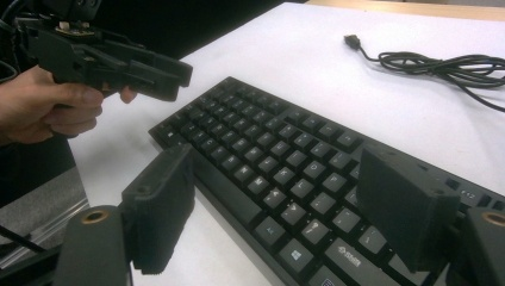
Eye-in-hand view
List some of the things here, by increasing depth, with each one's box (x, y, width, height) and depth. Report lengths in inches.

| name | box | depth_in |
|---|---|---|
| black keyboard | [149, 77, 356, 209] | 7.9 |
| black coiled cable | [344, 35, 161, 77] | 9.8 |

